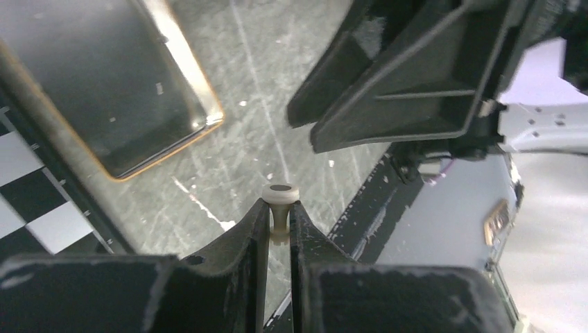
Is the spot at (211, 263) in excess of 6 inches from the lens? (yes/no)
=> No
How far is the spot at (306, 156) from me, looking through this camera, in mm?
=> 412 millimeters
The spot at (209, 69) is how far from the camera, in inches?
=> 12.9 inches
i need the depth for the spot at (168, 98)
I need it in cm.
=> 30.1 centimeters
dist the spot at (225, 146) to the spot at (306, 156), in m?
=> 0.118 meters
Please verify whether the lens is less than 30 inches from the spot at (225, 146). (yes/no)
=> Yes
